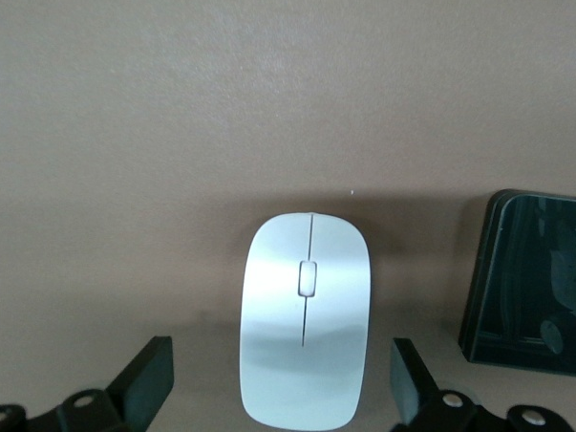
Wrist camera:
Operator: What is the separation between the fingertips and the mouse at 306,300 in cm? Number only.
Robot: 2.3
